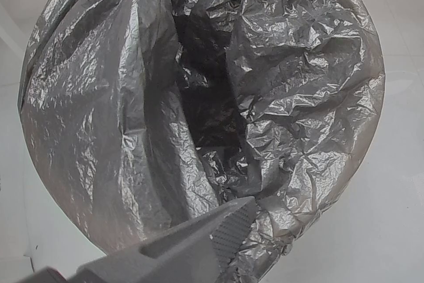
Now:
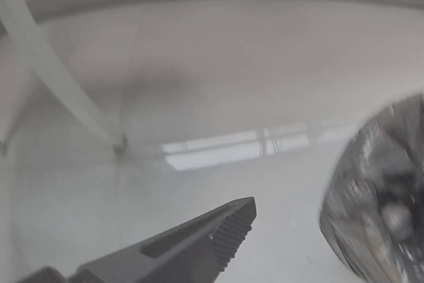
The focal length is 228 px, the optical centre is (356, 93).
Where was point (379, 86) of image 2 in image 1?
hidden
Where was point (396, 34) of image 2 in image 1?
out of view
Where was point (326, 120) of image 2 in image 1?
hidden
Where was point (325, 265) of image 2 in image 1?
hidden
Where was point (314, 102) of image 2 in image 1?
hidden
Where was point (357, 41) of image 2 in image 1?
out of view
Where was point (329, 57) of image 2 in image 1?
out of view
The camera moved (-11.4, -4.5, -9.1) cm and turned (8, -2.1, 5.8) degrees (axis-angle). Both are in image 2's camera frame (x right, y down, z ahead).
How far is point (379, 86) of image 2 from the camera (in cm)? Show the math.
In image 1: hidden, so can't triangulate
Depth by eye ≈ 58.5 cm
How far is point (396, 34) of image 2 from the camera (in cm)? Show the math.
In image 1: out of view, so can't triangulate
Depth by eye ≈ 74.9 cm
